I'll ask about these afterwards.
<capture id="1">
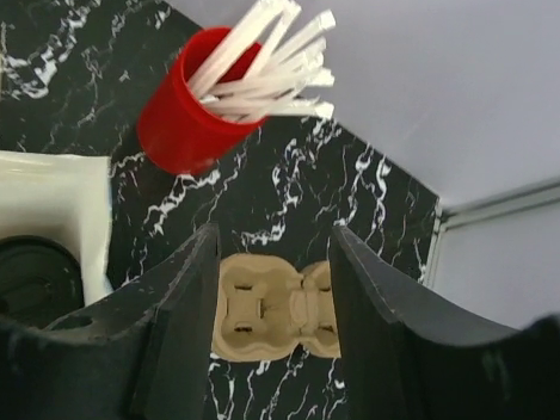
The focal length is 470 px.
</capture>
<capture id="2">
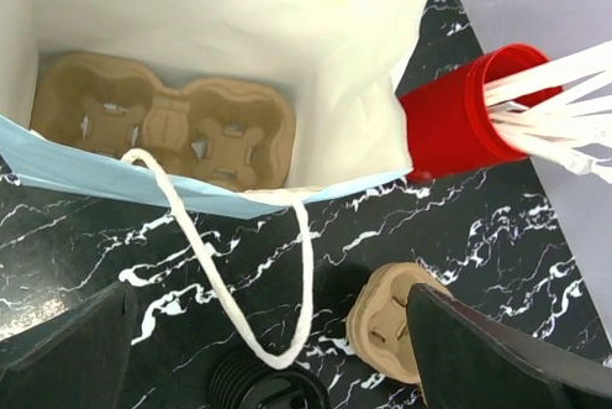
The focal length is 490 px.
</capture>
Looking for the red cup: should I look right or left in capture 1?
left
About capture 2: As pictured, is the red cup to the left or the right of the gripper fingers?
right
